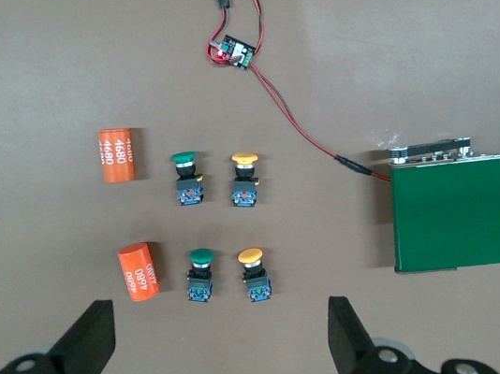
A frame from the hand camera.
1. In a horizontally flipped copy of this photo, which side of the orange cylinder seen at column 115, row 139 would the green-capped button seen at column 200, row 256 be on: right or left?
left
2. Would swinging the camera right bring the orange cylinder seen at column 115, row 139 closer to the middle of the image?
no
